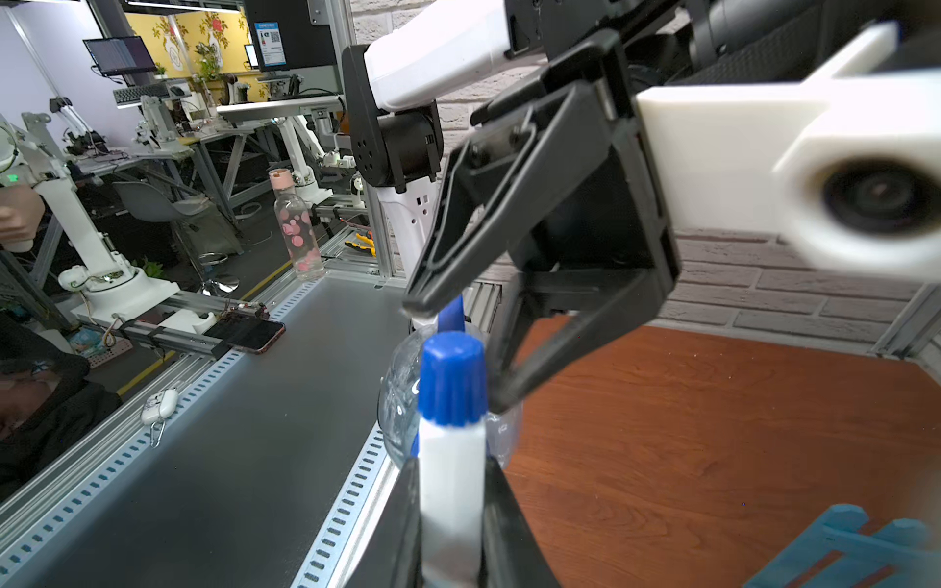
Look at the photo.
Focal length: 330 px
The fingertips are 36.5 cm off the table.
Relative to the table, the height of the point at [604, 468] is 0.0 cm.
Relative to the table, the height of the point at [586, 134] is 43.6 cm.
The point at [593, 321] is 37.7 cm above the table.
